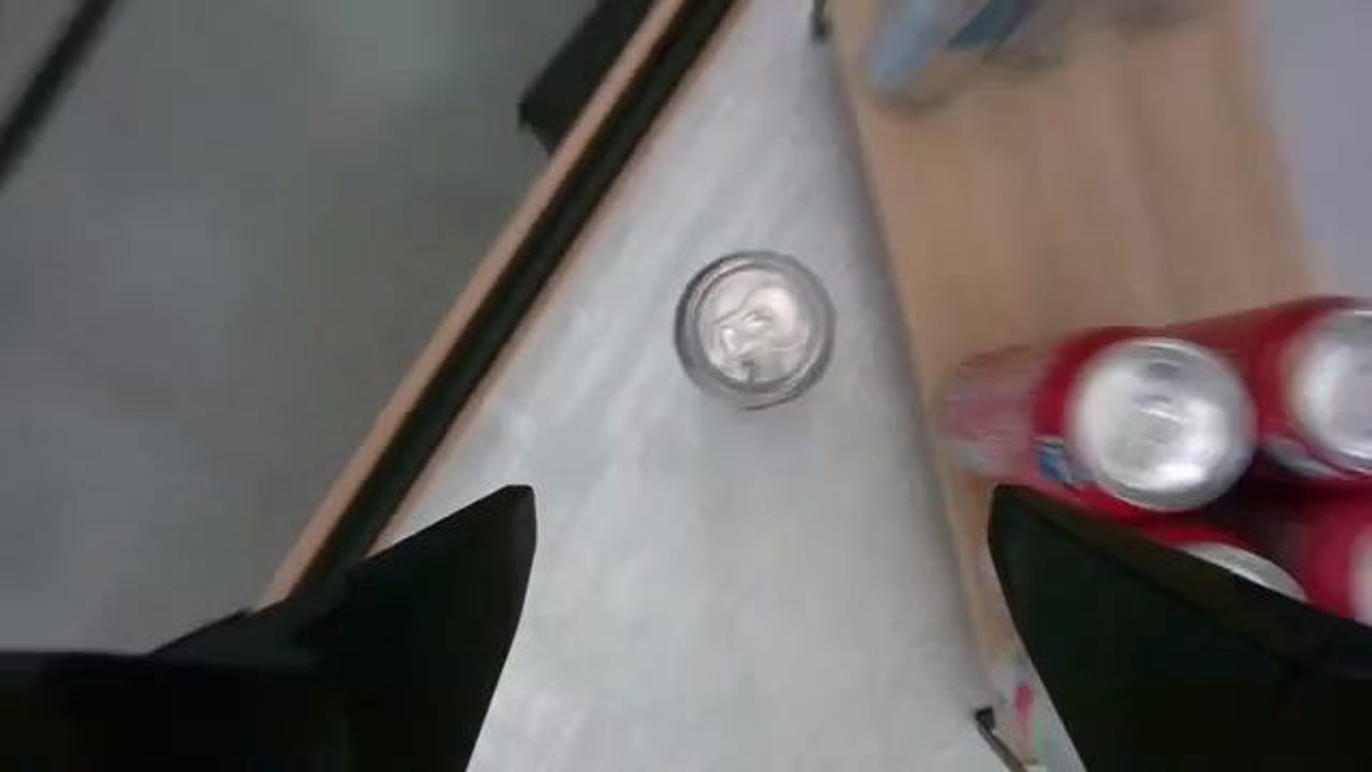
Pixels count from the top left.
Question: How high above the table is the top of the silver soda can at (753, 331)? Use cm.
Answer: about 12.0 centimetres

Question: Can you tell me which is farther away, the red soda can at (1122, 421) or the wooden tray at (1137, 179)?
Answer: the wooden tray

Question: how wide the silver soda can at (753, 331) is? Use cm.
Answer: about 6.1 centimetres

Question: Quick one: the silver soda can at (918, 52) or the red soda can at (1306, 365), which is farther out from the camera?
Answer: the silver soda can

